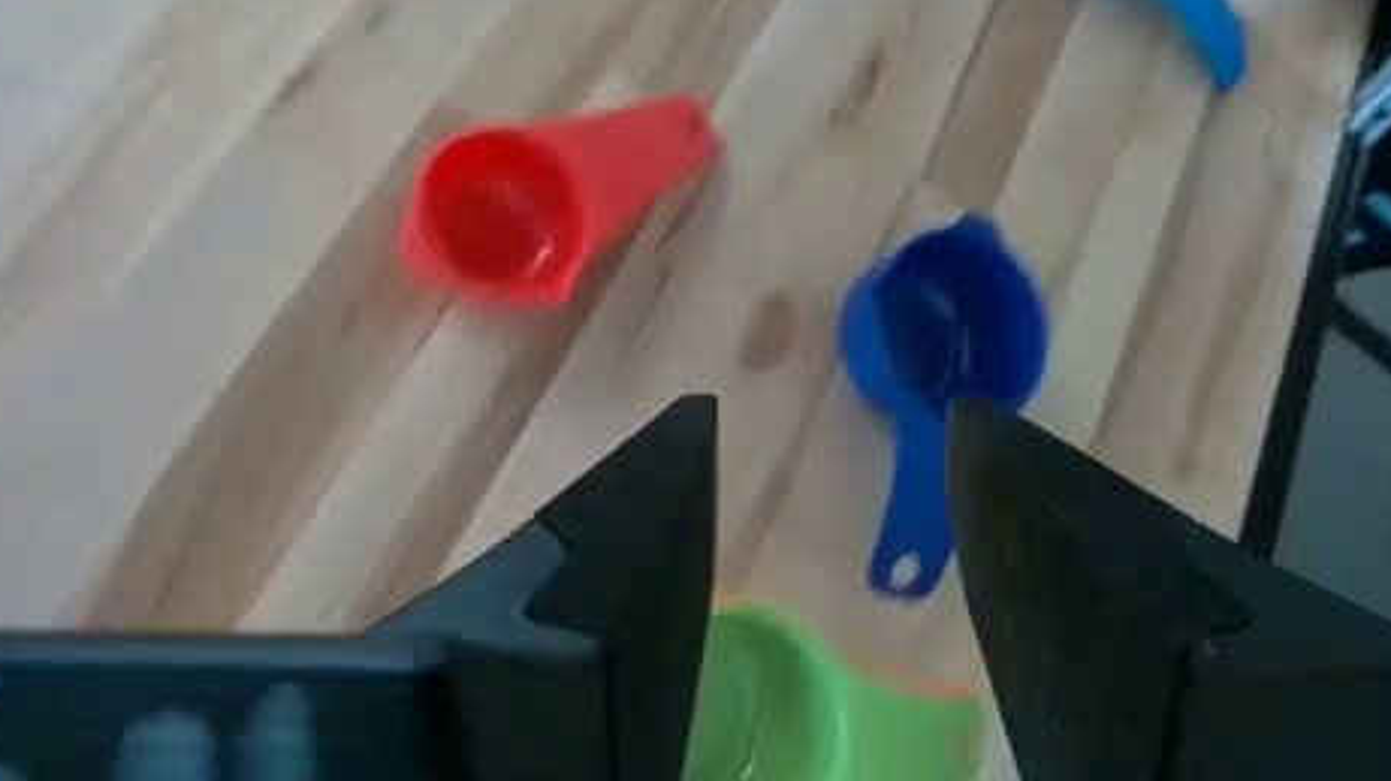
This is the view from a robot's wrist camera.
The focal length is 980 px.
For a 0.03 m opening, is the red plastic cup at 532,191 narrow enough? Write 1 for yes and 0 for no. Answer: 0
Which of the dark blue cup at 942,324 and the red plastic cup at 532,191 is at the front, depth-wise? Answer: The red plastic cup
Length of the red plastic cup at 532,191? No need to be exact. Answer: 0.09 m
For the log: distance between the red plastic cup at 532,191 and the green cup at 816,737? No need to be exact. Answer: 0.21 m
